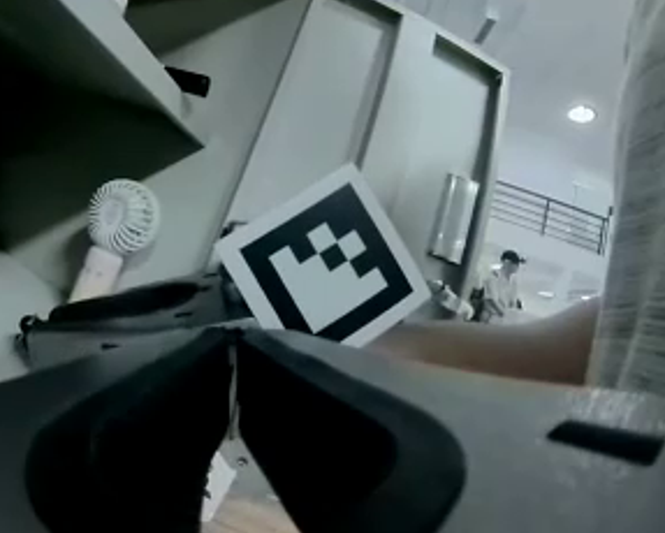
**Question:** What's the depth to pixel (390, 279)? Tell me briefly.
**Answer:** From the lens, pixel (390, 279) is about 5.6in away.

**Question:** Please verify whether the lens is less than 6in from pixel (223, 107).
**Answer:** No

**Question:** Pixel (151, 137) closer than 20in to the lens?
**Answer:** Yes

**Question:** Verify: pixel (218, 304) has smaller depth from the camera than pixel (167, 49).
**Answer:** Yes

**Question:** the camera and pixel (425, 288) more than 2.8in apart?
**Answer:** Yes

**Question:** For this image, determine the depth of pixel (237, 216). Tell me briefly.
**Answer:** Seen from the camera, pixel (237, 216) lies at a depth of 11.6in.

